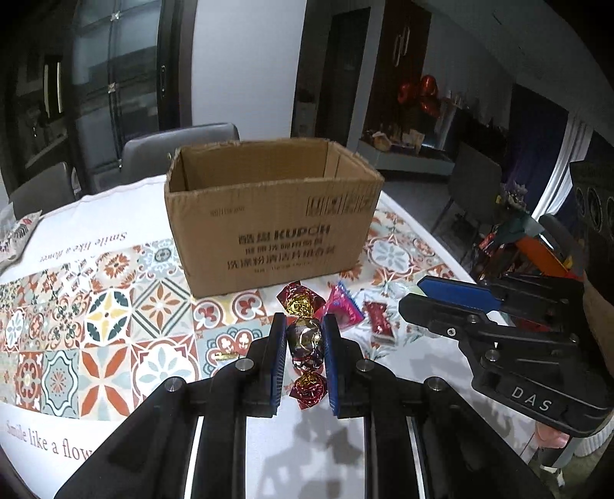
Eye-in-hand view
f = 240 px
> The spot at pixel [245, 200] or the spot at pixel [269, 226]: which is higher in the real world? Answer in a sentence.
Of the spot at pixel [245, 200] and the spot at pixel [269, 226], the spot at pixel [245, 200] is higher.
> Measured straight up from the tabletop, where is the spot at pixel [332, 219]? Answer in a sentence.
Measured up from the tabletop, the spot at pixel [332, 219] is at 10.2cm.
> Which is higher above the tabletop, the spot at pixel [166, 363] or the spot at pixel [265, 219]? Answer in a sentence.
The one that's higher is the spot at pixel [265, 219].
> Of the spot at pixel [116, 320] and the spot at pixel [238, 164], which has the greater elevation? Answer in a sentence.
The one that's higher is the spot at pixel [238, 164].
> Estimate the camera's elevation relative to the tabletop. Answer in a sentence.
The lens's height over the tabletop is 24.4cm.
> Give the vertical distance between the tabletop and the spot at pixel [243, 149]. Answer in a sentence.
Relative to the tabletop, the height of the spot at pixel [243, 149] is 13.8cm.
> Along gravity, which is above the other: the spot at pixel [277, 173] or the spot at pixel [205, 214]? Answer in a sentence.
The one that's higher is the spot at pixel [205, 214].
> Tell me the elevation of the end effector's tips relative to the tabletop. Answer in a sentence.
To bring its tips level with the tabletop, the hand must descend 12.8cm.
